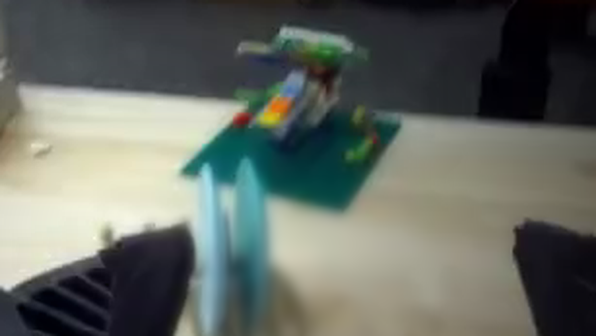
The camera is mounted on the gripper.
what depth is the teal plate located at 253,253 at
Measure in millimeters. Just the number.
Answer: 411
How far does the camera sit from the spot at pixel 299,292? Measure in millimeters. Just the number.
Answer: 518
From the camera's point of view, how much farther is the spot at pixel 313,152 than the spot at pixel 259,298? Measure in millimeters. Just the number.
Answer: 247
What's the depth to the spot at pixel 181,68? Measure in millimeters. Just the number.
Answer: 2862
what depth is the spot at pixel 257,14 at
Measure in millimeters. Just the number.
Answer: 3288
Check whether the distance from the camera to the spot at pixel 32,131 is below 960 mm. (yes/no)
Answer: Yes.
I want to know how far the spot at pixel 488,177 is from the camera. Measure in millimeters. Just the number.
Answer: 626
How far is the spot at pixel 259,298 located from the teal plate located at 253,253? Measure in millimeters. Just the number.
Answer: 28
